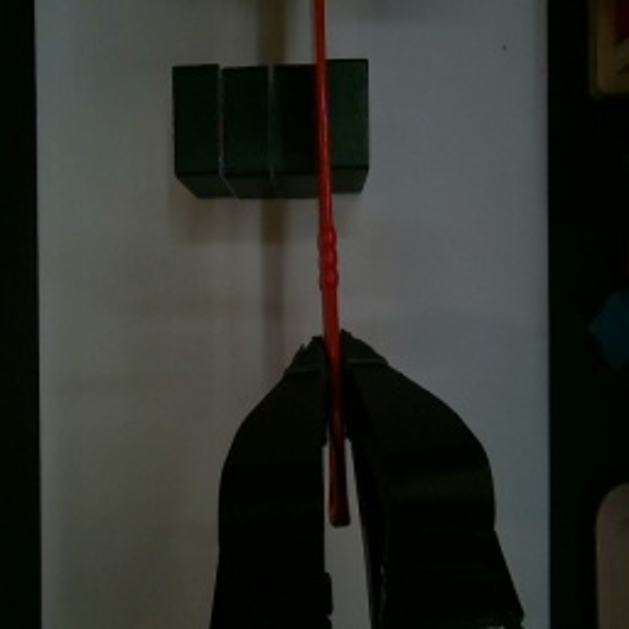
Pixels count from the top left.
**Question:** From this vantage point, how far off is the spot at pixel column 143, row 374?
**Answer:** 20.5 cm.

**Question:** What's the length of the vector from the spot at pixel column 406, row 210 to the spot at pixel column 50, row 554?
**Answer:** 23.7 cm.

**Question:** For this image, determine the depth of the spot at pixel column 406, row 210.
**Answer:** 20.6 cm.

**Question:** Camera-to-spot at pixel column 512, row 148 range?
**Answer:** 20.6 cm.

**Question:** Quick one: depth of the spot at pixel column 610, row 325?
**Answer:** 20.2 cm.

